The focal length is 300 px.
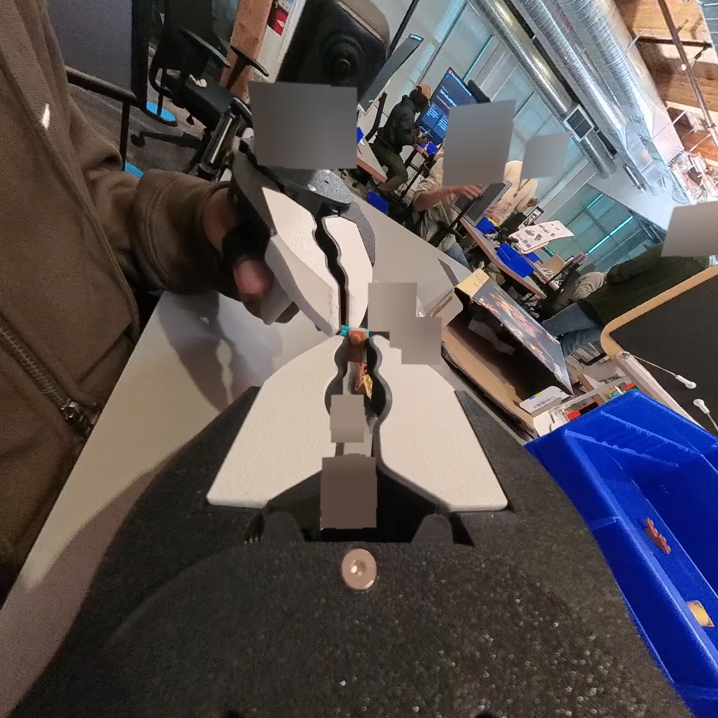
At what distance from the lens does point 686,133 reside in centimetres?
456.6

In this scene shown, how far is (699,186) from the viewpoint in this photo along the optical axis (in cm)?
487.3

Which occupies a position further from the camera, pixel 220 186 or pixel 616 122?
pixel 616 122

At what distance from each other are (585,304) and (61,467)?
3.085 metres

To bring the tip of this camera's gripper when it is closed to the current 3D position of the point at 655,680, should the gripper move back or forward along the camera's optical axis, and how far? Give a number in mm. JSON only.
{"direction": "back", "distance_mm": 102}

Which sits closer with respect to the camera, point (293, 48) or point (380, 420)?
point (380, 420)

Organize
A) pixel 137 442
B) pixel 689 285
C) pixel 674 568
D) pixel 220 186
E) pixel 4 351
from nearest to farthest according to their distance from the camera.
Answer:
1. pixel 4 351
2. pixel 137 442
3. pixel 220 186
4. pixel 674 568
5. pixel 689 285

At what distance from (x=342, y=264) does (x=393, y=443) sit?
114 millimetres

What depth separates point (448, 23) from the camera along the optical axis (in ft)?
15.553

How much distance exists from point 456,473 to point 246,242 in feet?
0.521

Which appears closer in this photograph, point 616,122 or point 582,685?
point 582,685

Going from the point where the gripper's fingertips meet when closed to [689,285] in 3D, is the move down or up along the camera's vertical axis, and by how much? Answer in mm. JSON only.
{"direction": "up", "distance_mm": 117}

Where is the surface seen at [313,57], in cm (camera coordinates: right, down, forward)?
(-2.4, -15.7, 15.7)

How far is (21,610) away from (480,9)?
7.392 metres

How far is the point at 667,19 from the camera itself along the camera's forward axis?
9.658ft

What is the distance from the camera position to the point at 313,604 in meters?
0.046

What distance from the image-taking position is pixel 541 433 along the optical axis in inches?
20.30

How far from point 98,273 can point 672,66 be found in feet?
22.787

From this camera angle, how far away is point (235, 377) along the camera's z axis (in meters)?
0.250

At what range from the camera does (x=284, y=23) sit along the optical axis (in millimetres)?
2130

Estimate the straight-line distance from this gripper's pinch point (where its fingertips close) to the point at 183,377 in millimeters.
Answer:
155

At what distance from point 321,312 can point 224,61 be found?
6.816 feet

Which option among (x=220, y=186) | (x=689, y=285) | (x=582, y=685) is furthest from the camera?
(x=689, y=285)

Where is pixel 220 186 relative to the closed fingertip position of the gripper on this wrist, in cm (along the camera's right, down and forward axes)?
(-9.9, -11.5, 7.1)

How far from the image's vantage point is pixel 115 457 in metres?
0.172

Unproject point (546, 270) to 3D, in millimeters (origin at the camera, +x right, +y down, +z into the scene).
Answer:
(2762, -1297, 4436)

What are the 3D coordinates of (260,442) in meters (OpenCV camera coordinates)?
(-0.025, 0.021, 0.076)
